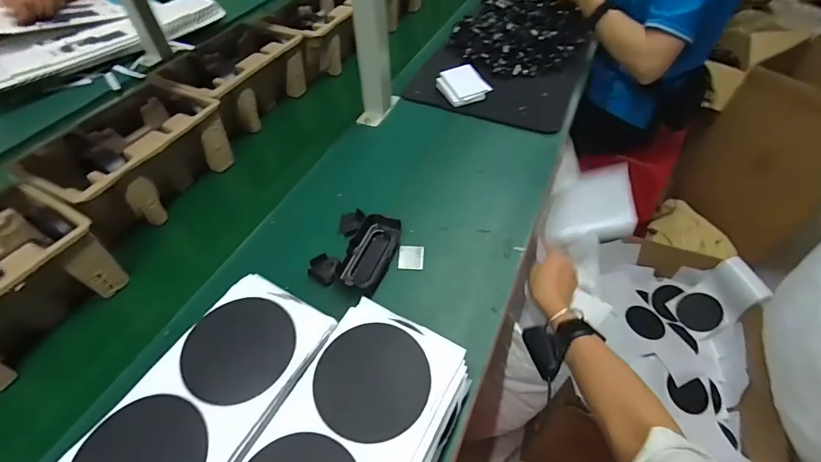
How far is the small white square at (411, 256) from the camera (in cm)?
49.9
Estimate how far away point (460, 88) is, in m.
0.718
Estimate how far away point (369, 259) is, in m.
0.480
